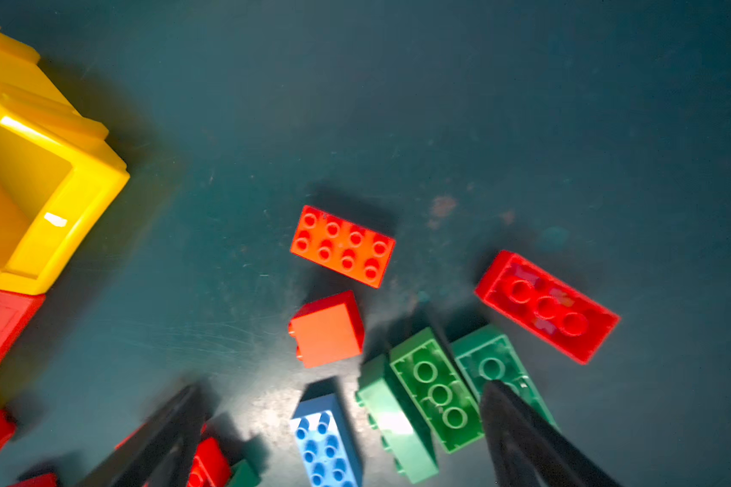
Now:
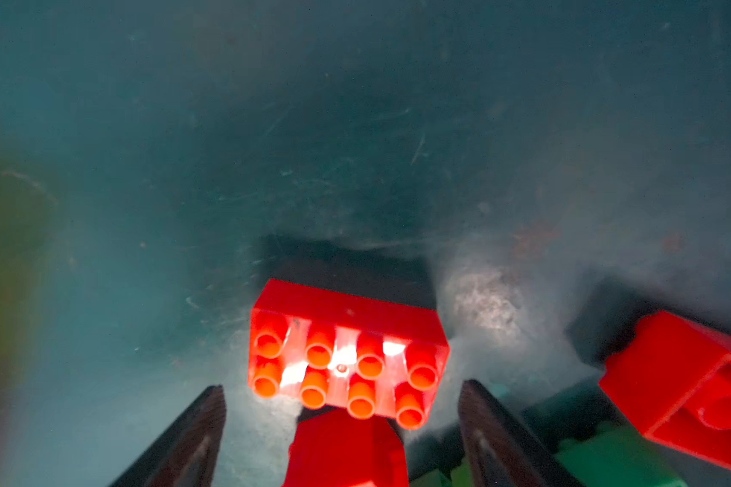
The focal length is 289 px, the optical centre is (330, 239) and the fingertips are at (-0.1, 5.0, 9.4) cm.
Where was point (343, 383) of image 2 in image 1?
[340, 250]
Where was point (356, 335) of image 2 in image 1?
[350, 227]
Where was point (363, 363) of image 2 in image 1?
[351, 238]
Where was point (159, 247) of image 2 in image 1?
[259, 179]
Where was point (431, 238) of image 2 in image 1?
[396, 196]
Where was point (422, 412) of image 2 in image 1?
[377, 271]
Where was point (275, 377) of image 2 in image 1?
[308, 241]
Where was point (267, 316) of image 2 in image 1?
[310, 211]
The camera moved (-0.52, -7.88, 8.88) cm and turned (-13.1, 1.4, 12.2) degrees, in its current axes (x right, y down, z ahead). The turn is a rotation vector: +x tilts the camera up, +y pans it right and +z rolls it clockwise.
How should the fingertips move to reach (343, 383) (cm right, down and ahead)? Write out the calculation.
Match in image 1: (340, 250)
Lens distortion: small
Without the rotation = (340, 250) rotated by (13.1, -1.4, -12.2) degrees = (328, 182)
Parallax in y = 182 − 383 = -201 px
Pixels from centre = 182 − 239 = -57 px
Depth = (focal length × move down − pixels from centre × move ahead) / parallax = (289 × (-7.88) − (-57) × 8.88) / (-201) = (-2277.32 − (-506.16)) / (-201) = -1771.16 / (-201) = 8.8 cm
Right of the camera ≈ 0.4 cm
Down from the camera ≈ 4.1 cm
From the fingertips = (right, down, depth) − fingertips = (0.4, 4.1, 8.8) − (-0.1, 5.0, 9.4) = (0.5, -0.9, -0.6) cm
Between the fingers? maybe
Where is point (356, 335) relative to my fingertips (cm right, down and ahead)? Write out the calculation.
Match in image 1: (350, 227)
Lens distortion: small
Without the rotation = (350, 227) rotated by (13.1, -1.4, -12.2) degrees = (333, 156)
Parallax in y = 156 − 335 = -179 px
Pixels from centre = 156 − 239 = -83 px
Depth = (focal length × move down − pixels from centre × move ahead) / parallax = (289 × (-7.88) − (-83) × 8.88) / (-179) = (-2277.32 − (-737.04)) / (-179) = -1540.28 / (-179) = 8.6 cm
Right of the camera ≈ 0.8 cm
Down from the camera ≈ 2.7 cm
From the fingertips = (right, down, depth) − fingertips = (0.8, 2.7, 8.6) − (-0.1, 5.0, 9.4) = (0.9, -2.3, -0.8) cm
Between the fingers? no
